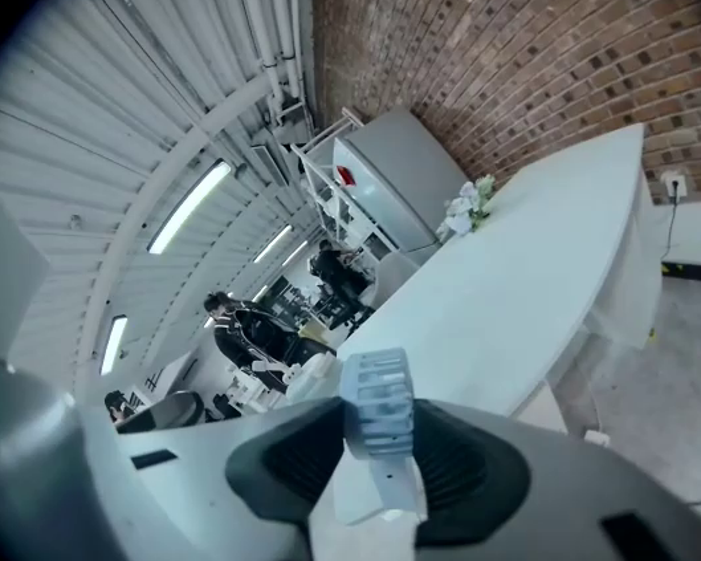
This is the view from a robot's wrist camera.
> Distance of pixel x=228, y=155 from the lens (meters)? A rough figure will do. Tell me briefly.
Pixel x=228, y=155 has a depth from the camera of 2.17 meters.
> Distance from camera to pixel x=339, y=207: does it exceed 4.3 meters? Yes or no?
No
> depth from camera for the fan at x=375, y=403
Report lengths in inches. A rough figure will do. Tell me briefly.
Relative to the camera, the fan at x=375, y=403 sits at a depth of 4 inches.
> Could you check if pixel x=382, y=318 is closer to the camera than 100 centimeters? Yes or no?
Yes
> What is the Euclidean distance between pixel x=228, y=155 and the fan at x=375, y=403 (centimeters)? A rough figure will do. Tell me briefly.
The actual distance between pixel x=228, y=155 and the fan at x=375, y=403 is close to 305 centimeters.
